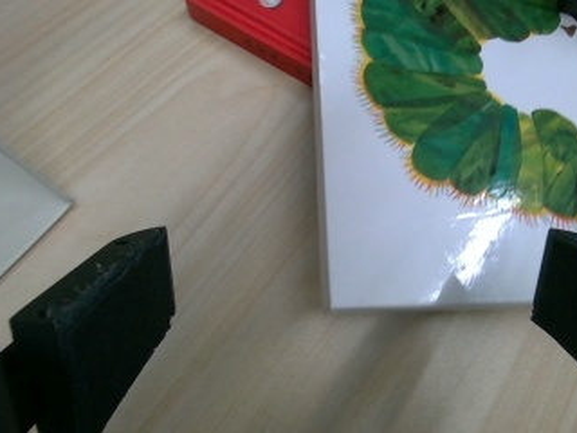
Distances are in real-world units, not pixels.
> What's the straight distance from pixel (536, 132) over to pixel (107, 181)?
Approx. 14.9 centimeters.
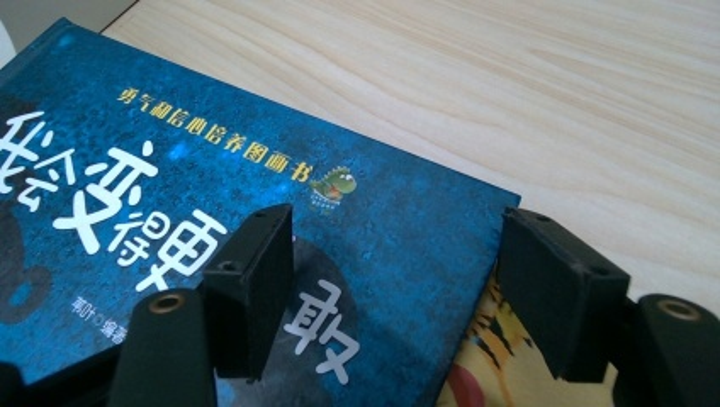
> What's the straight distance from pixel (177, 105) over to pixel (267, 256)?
Approx. 10.2 centimeters.
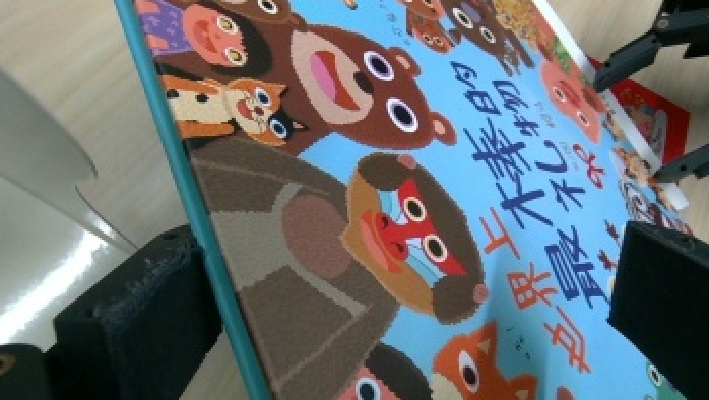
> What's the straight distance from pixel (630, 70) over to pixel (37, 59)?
Approx. 32.8 centimeters.
